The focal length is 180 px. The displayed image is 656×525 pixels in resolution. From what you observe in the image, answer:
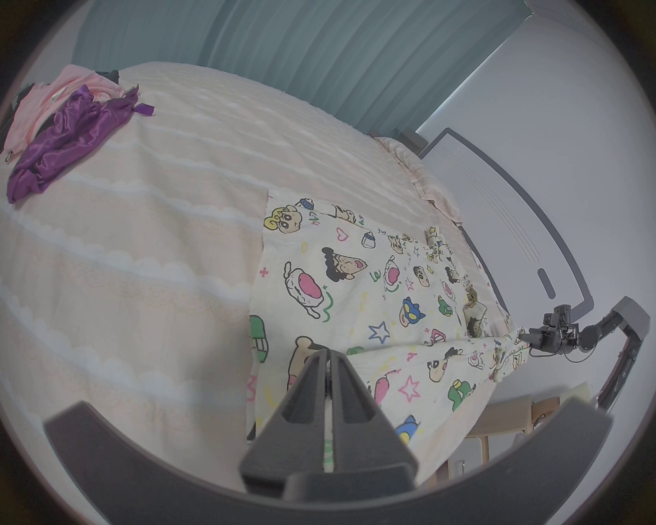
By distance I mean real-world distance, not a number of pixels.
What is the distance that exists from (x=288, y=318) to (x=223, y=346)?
2.10 inches

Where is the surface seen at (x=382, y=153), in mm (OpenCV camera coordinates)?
(301, -589, 845)

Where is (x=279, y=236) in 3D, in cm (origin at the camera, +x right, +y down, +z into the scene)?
(-4.9, -2.7, 17.9)

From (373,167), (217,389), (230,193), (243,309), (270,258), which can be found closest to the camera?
(217,389)

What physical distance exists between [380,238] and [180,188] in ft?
0.94

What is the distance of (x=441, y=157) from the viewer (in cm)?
104.1

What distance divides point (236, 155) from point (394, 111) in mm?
1660

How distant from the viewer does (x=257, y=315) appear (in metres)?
0.13

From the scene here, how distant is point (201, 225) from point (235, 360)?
0.12 metres

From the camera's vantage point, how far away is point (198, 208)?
0.15 metres

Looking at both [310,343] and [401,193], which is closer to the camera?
[310,343]

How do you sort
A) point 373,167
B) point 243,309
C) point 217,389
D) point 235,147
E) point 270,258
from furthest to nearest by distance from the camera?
point 373,167
point 235,147
point 270,258
point 243,309
point 217,389

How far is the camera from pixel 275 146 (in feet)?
0.95

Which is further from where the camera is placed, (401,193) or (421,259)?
(401,193)

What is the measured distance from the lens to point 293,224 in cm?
20.2

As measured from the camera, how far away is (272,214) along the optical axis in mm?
191

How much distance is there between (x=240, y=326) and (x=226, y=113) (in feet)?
1.42

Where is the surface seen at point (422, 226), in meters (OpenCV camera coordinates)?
(0.283, -0.108, 0.478)

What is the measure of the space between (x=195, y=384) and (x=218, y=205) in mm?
161

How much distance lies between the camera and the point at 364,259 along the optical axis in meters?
0.24

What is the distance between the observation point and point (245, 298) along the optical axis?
131 millimetres

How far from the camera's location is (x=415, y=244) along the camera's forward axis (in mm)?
358

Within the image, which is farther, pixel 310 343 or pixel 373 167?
pixel 373 167
